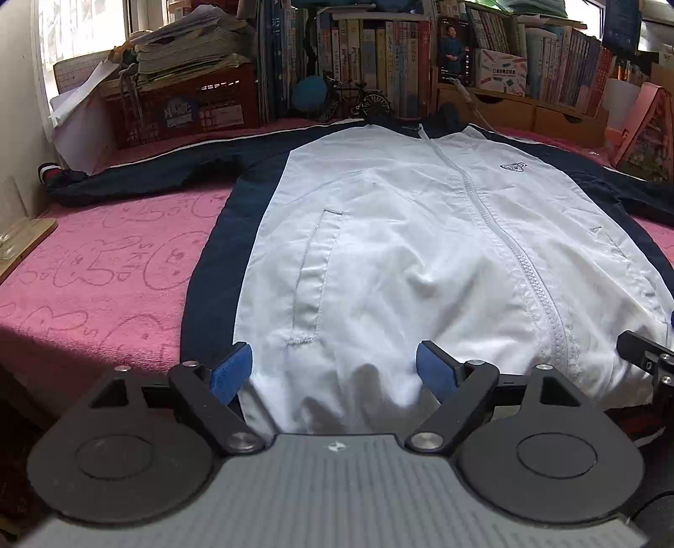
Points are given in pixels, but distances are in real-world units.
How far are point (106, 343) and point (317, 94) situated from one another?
0.564 metres

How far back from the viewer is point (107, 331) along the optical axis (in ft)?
0.580

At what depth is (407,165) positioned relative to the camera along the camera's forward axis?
320 millimetres

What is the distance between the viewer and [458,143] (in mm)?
438

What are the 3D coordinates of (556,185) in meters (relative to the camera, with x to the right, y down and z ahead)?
(0.282, -0.111, 0.320)

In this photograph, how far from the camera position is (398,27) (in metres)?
0.502

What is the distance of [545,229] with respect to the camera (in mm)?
222

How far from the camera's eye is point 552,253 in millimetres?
188

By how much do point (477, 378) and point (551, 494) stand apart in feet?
0.178

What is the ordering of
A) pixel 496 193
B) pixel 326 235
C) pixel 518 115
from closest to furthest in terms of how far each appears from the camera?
pixel 326 235, pixel 496 193, pixel 518 115

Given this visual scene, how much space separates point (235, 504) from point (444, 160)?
1.357 ft

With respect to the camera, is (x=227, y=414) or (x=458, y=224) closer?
(x=227, y=414)

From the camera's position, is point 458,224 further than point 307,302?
Yes

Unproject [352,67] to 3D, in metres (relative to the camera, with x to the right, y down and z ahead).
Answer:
(0.034, -0.432, 0.562)

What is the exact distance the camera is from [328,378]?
0.463 ft

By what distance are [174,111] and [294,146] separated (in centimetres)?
38.2

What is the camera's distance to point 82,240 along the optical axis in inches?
10.84

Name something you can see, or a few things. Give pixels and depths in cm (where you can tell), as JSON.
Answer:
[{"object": "pink box", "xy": [645, 131]}, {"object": "wooden board", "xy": [25, 240]}, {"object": "red crate", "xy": [181, 110], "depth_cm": 55.7}, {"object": "pink cloth", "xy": [105, 270], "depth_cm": 23.0}, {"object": "zipped jacket", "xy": [400, 236], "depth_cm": 21.2}]
